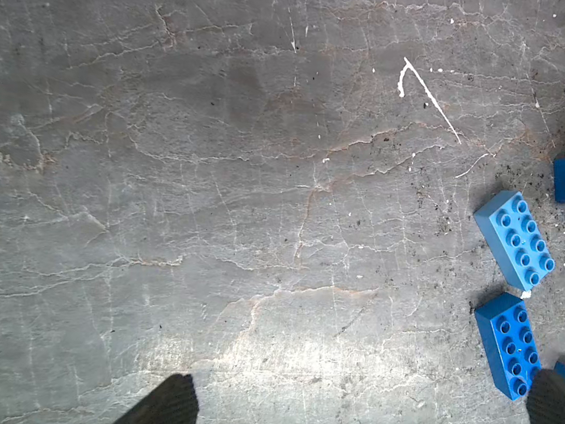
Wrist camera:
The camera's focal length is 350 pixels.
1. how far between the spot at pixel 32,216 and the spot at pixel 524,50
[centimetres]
33.0
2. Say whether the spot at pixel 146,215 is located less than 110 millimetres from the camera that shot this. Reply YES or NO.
NO
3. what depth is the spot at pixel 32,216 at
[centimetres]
21.2
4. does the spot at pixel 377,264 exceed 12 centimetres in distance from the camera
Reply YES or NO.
YES
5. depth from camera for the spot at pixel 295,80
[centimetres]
21.7
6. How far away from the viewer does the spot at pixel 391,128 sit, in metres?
0.225
